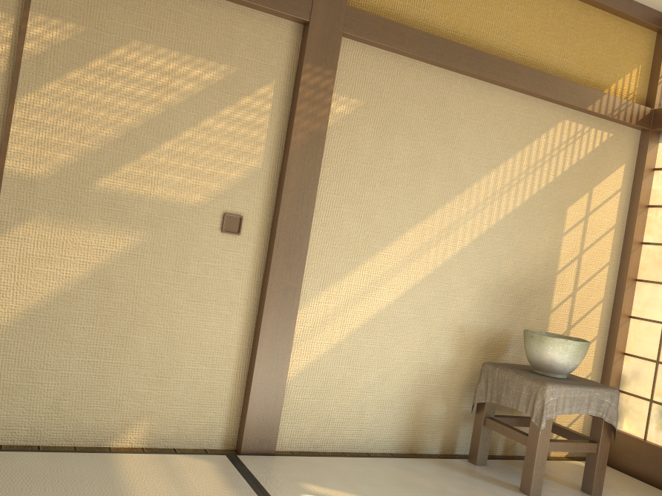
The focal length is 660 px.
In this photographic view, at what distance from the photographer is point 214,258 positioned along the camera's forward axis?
328 centimetres

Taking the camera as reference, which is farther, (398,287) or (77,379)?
(398,287)

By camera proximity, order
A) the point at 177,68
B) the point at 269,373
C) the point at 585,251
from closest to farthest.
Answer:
the point at 177,68 → the point at 269,373 → the point at 585,251

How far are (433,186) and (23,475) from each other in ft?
8.28

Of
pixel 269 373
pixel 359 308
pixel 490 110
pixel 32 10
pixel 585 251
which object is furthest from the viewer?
pixel 585 251

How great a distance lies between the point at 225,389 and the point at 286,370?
0.33 m

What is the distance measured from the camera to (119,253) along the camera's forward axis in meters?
3.09

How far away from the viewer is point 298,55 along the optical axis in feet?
11.2

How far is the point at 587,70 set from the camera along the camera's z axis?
4.24 metres

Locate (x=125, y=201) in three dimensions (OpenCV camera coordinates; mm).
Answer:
(-970, -220, 3081)

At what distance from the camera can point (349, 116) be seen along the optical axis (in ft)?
11.6

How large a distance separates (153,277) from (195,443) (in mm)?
875

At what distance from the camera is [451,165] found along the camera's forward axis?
152 inches

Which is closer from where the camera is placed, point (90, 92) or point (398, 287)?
point (90, 92)

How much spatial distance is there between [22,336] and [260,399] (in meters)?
1.17

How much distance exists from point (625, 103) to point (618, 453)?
89.5 inches

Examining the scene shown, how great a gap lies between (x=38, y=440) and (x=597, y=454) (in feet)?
9.38

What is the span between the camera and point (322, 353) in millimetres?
3567

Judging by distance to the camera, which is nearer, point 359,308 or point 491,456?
point 359,308

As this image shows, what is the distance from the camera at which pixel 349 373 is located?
365cm

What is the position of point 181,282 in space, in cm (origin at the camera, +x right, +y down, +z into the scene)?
(-74, 17, 322)

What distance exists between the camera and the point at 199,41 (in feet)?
10.4

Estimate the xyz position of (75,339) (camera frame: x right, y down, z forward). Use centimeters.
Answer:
(-119, 43, 303)
